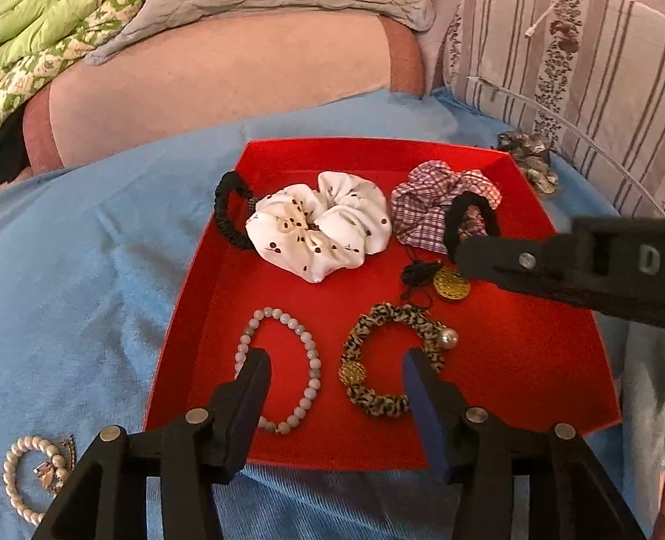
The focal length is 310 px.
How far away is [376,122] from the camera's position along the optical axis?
415mm

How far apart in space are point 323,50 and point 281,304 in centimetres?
48.2

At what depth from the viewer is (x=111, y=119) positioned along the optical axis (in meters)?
0.362

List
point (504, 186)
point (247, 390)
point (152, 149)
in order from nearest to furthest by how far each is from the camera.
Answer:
point (247, 390)
point (504, 186)
point (152, 149)

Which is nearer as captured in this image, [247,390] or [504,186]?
[247,390]

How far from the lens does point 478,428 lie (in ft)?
0.215

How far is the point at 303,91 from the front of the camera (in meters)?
0.469

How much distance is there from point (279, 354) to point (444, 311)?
0.325 feet

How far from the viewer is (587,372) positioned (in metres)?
0.125

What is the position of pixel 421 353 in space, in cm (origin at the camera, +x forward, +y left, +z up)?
(10.4, -3.2, -3.0)

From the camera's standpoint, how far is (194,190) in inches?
11.20

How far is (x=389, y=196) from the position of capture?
0.240 m

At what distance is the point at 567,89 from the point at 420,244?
401 mm

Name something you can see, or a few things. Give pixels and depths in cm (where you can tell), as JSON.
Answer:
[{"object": "red tray", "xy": [542, 372], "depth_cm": 14.5}, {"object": "bead bracelet", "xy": [313, 366]}]

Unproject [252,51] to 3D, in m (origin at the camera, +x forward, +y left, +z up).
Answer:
(0.401, 0.133, 0.360)

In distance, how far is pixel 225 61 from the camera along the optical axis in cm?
39.3

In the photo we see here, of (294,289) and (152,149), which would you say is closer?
(294,289)

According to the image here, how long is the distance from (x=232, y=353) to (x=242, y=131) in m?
0.342
